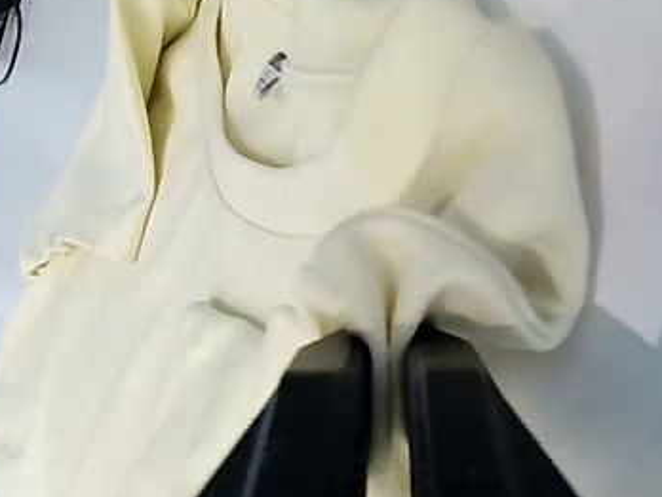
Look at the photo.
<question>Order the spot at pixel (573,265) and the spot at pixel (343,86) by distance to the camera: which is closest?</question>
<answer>Looks like the spot at pixel (573,265).</answer>
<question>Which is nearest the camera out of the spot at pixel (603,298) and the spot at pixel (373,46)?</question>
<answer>The closer one is the spot at pixel (603,298).</answer>
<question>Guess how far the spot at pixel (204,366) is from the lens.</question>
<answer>The camera is 18.8 cm from the spot at pixel (204,366).</answer>
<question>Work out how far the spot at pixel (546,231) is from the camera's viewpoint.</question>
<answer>Around 9.0 cm.</answer>
